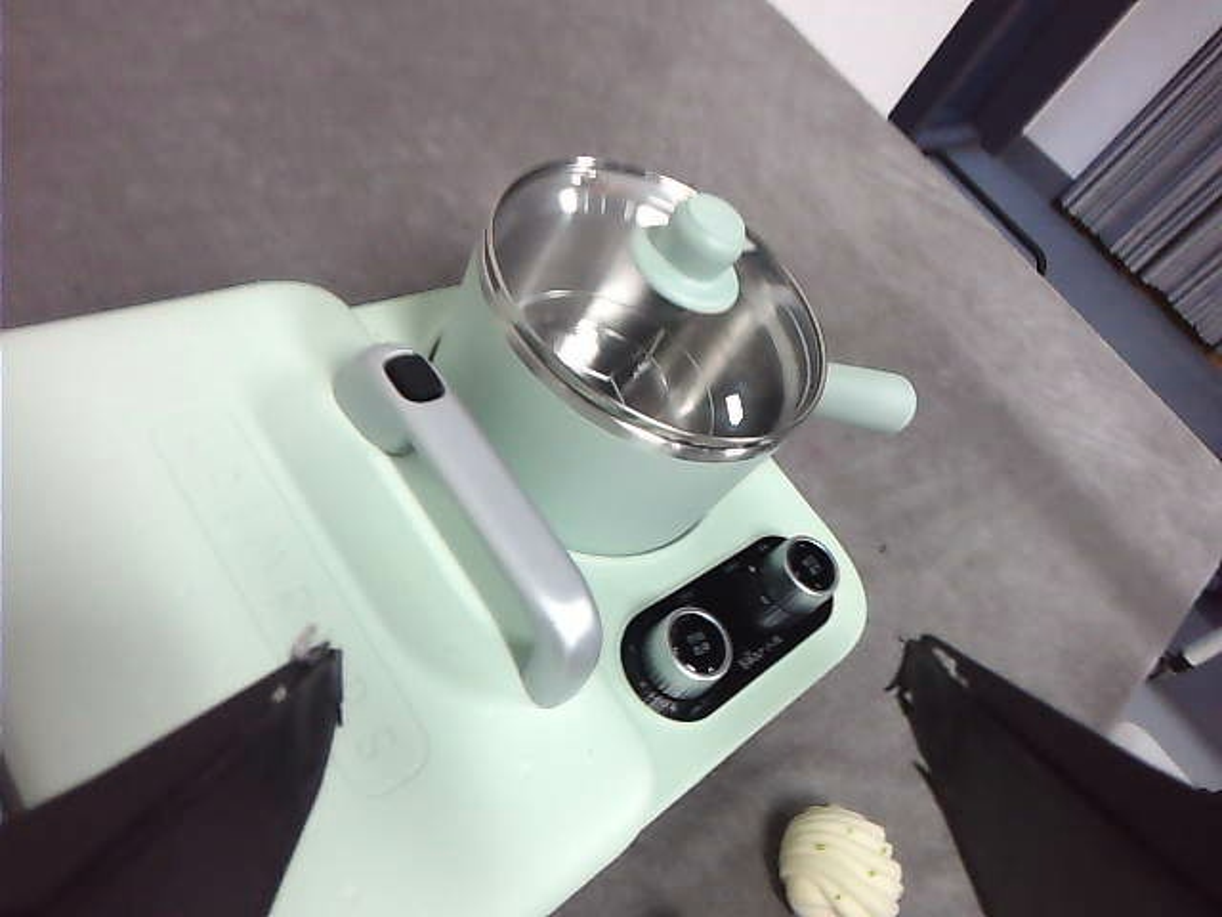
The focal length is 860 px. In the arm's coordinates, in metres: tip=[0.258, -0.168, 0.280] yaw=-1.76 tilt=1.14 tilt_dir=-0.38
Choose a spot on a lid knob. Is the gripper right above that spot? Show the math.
Lid knob: at (684, 256)
Where the gripper would land: below the picture
Gap right in the picture ≈ 0.052 m
Gap up in the picture ≈ 0.222 m
Picture right, in the arm's axes = (cos(yaw), sin(yaw)) = (cos(-1.76), sin(-1.76)) = (-0.188, -0.982)
Picture up, in the arm's axes = (-sin(yaw), cos(yaw)) = (0.982, -0.188)
Move = gap right × picture right + gap up × picture up = 0.052 × (-0.188, -0.982) + 0.222 × (0.982, -0.188) = (0.208, -0.093) m
Target = tip + move = (0.258, -0.168) + (0.208, -0.093) = (0.466, -0.261) m
Distance to move = √(0.208² + (-0.093)²) = 0.228 m
Lined up (within 0.02 m)? 0.228 ≥ 0.02, so no
